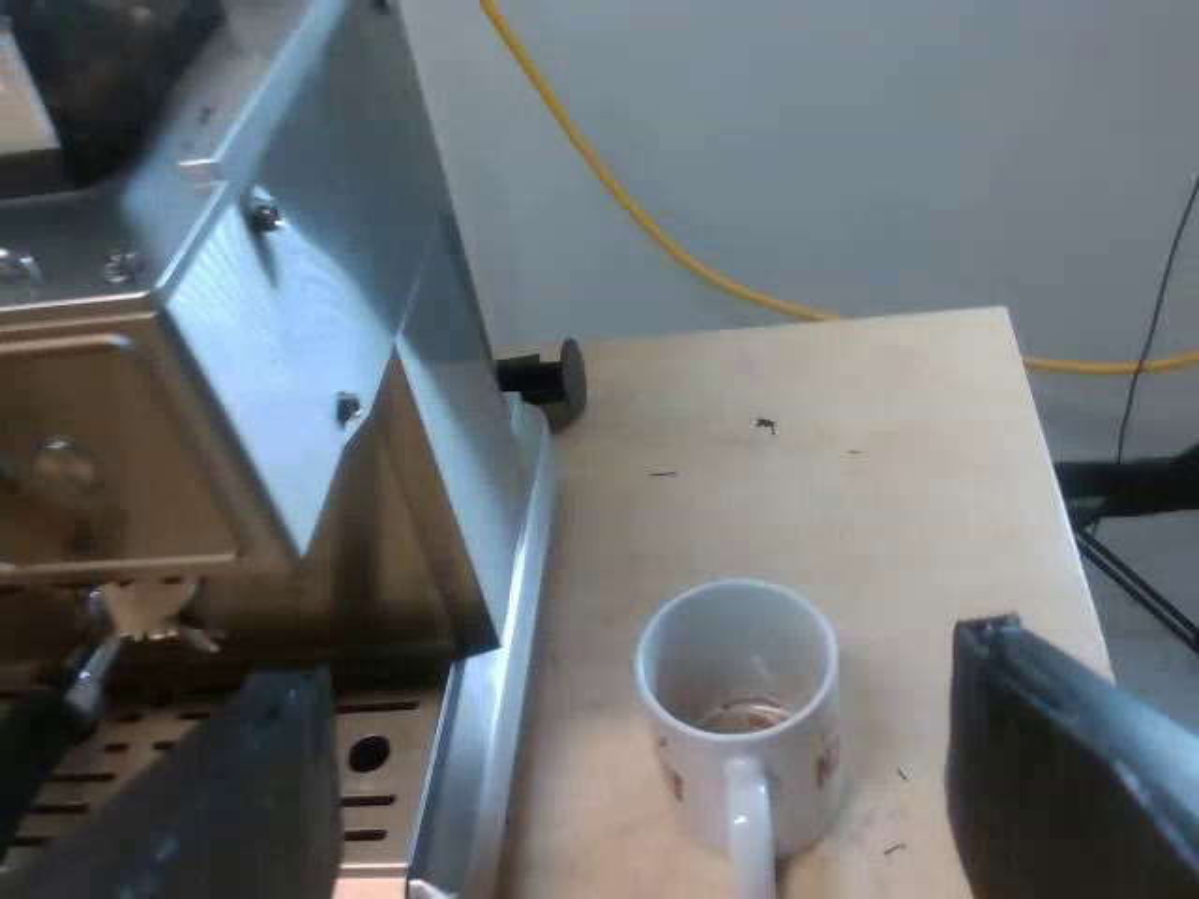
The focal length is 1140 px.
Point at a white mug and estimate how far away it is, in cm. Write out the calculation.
Pixel: (739, 654)
Edges: (716, 581), (786, 855)
Size in the image = √((786 − 716)² + (855 − 581)²) = 283 px
Physical size ≈ 11.9 cm
Distance from the camera = focal length × physical size / size in the image = 1140 × 11.9 / 283 = 47.9 cm
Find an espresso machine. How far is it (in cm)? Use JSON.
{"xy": [272, 463], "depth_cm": 33.4}
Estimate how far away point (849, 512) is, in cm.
63.8
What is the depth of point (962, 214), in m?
1.234
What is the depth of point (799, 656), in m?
0.493
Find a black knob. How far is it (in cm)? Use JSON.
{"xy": [551, 384], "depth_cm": 71.6}
